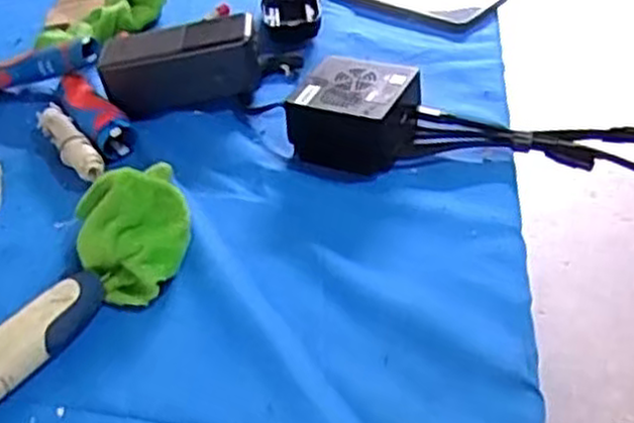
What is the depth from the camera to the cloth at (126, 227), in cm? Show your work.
Edge pixels: (133, 168), (133, 308)
Real span across the line of sight ≈ 8.9 cm
Span in pixels = 308 - 168 = 140 px
Focal length ≈ 770 px
Distance = focal length · real span / span in pixels = 770 · 8.9 / 140 = 49.0 cm
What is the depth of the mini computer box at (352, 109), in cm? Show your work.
Edge pixels: (284, 103), (420, 103)
Real span across the line of sight ≈ 10.0 cm
Span in pixels = 420 - 284 = 136 px
Distance = focal length · real span / span in pixels = 770 · 10.0 / 136 = 56.6 cm
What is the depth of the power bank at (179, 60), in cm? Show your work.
Edge pixels: (101, 82), (257, 54)
Real span across the line of sight ≈ 13.2 cm
Span in pixels = √((257 - 101)² + (82 - 54)²) = 158 px
Distance = focal length · real span / span in pixels = 770 · 13.2 / 158 = 64.3 cm
